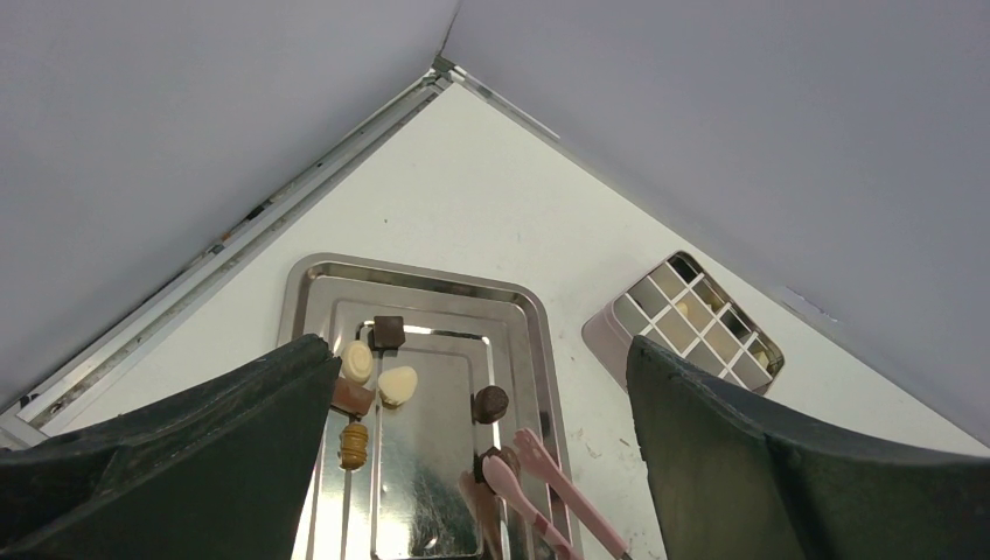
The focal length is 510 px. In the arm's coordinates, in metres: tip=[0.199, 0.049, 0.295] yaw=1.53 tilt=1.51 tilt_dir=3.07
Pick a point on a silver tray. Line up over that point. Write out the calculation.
Silver tray: pixel (390, 510)
Going straight down, the gripper lands at: (330, 518)
Gap right in the picture ≈ 0.044 m
Gap up in the picture ≈ 0.010 m
Picture right, in the arm's axes = (cos(yaw), sin(yaw)) = (cos(1.53), sin(1.53)) = (0.041, 0.999)
Picture up, in the arm's axes = (-sin(yaw), cos(yaw)) = (-0.999, 0.041)
Move = gap right × picture right + gap up × picture up = 0.044 × (0.041, 0.999) + 0.010 × (-0.999, 0.041) = (-0.008, 0.044) m
Target = tip + move = (0.199, 0.049) + (-0.008, 0.044) = (0.191, 0.093) m
Length of the move = √((-0.008)² + 0.044²) = 0.045 m
Lined up before moving (within 0.02 m)? 0.045 ≥ 0.02, so no
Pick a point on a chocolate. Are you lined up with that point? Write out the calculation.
Chocolate: pixel (489, 403)
Going straight down, the gripper lands at: (330, 518)
Gap right in the picture ≈ 0.118 m
Gap up in the picture ≈ 0.104 m
Picture right, in the arm's axes = (cos(yaw), sin(yaw)) = (cos(1.53), sin(1.53)) = (0.041, 0.999)
Picture up, in the arm's axes = (-sin(yaw), cos(yaw)) = (-0.999, 0.041)
Move = gap right × picture right + gap up × picture up = 0.118 × (0.041, 0.999) + 0.104 × (-0.999, 0.041) = (-0.099, 0.122) m
Target = tip + move = (0.199, 0.049) + (-0.099, 0.122) = (0.100, 0.171) m
Length of the move = √((-0.099)² + 0.122²) = 0.157 m
Lined up (within 0.02 m)? 0.157 ≥ 0.02, so no
